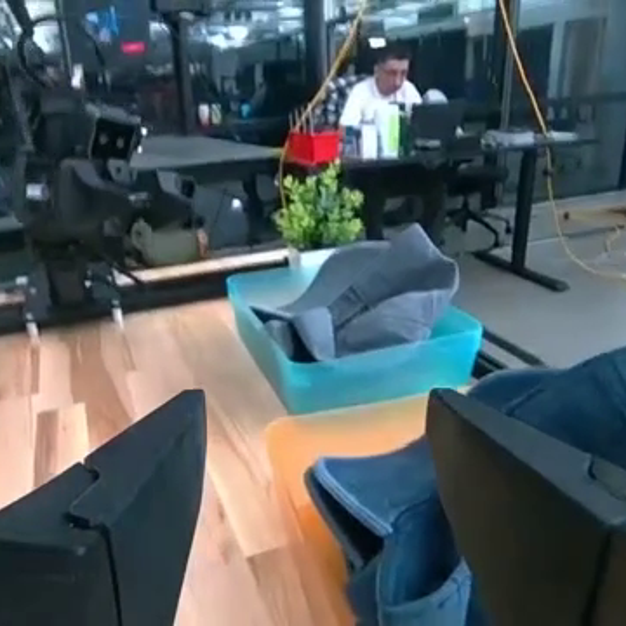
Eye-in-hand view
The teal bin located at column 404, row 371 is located 16 inches from the end effector's fingertips.
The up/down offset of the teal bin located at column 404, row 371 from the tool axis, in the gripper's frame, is 6 inches down.
